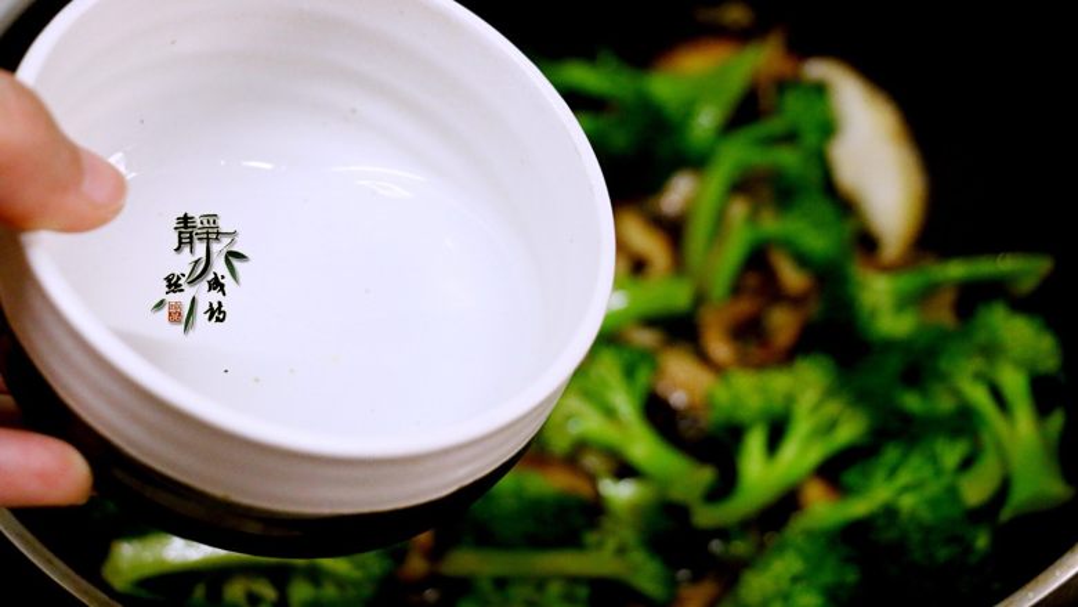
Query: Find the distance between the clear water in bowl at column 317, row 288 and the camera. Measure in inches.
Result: 10 in
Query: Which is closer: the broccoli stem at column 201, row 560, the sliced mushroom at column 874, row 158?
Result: The broccoli stem
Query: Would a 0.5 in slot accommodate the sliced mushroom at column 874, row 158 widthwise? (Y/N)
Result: N
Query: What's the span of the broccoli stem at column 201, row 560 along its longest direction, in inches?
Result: 2 in
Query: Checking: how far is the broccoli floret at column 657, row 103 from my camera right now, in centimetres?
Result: 42 cm
